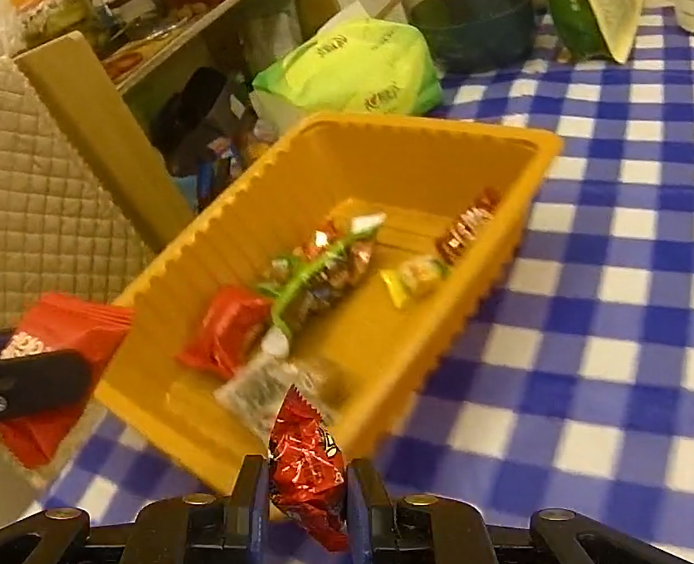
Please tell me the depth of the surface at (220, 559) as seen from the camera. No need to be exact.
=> Approximately 3 inches
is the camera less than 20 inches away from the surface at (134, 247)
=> No
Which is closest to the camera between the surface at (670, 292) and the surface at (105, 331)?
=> The surface at (105, 331)
